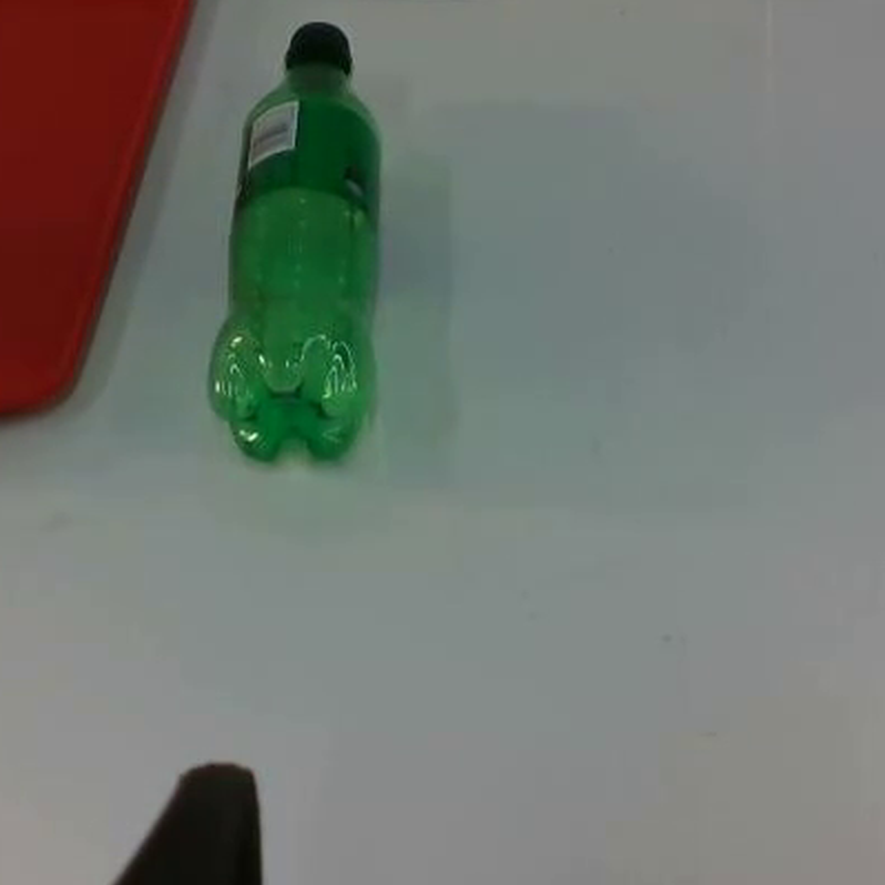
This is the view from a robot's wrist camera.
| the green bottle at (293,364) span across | 6 cm |
